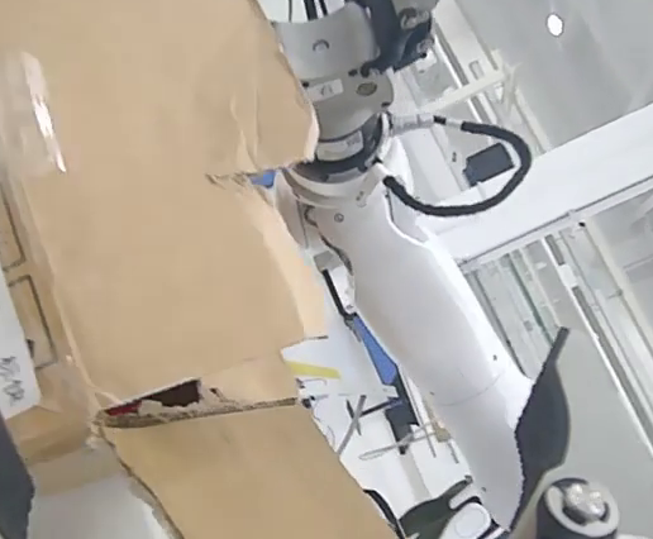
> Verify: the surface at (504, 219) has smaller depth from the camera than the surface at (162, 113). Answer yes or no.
No
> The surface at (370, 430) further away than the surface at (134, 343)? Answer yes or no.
Yes
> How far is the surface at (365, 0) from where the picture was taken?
31.1 centimeters
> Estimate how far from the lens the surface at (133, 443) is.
20.5 centimeters
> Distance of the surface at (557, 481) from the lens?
8.9 centimeters
